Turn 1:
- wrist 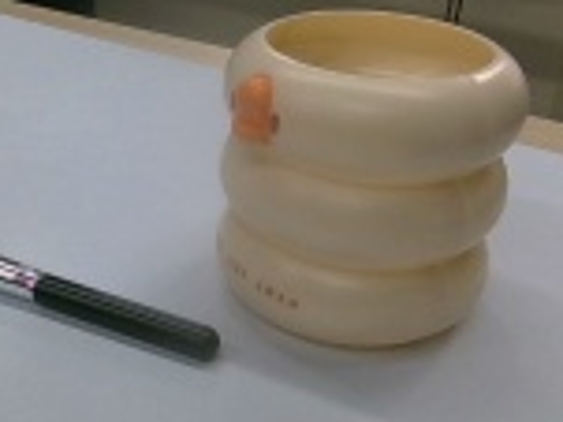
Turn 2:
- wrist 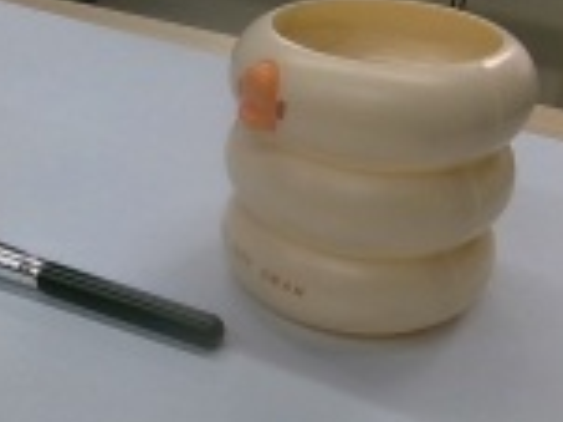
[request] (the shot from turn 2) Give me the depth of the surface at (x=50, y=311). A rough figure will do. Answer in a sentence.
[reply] The surface at (x=50, y=311) lies at roughly 289 millimeters from the camera.
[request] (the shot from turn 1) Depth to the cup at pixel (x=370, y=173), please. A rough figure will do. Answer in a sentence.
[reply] The z-distance from the camera to the cup at pixel (x=370, y=173) is 256 millimeters.
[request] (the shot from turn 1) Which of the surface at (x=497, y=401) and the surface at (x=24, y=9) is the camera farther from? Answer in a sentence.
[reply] Of the two, the surface at (x=497, y=401) and the surface at (x=24, y=9), the farther is the surface at (x=24, y=9).
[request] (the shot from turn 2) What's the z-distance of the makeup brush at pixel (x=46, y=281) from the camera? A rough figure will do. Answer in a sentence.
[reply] Along the camera's viewing axis, the makeup brush at pixel (x=46, y=281) is 291 millimeters out.
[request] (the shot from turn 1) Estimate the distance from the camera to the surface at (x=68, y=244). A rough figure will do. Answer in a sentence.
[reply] The range from the camera to the surface at (x=68, y=244) is 339 millimeters.
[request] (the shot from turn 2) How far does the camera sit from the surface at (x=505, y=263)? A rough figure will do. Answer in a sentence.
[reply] From where the picture was taken, the surface at (x=505, y=263) is about 346 millimeters away.
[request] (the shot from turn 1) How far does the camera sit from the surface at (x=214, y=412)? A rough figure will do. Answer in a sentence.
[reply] The distance from the camera to the surface at (x=214, y=412) is 258 millimeters.
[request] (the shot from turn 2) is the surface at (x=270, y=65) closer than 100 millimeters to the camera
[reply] no
